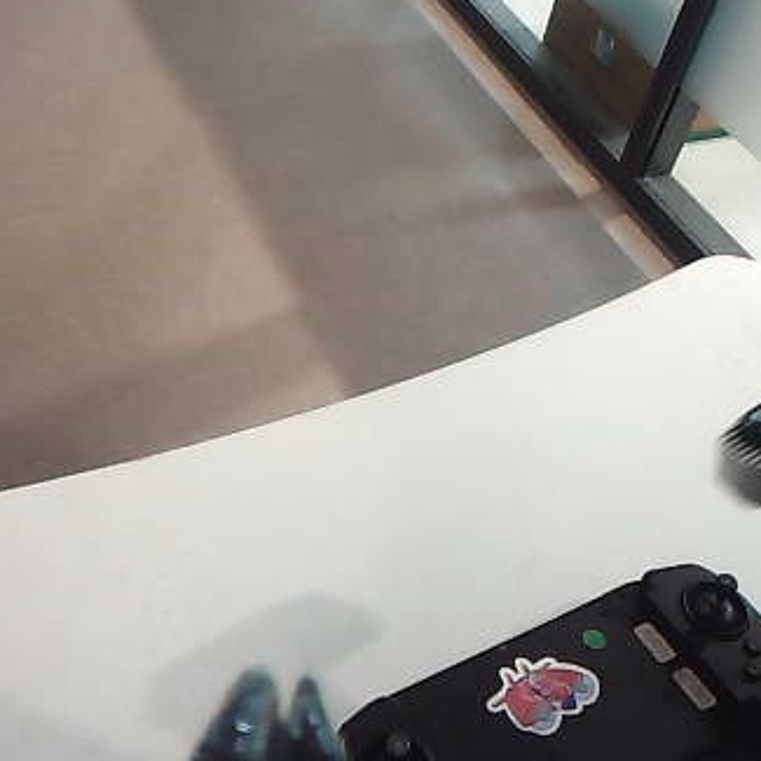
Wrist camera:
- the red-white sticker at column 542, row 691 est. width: 3.7 cm
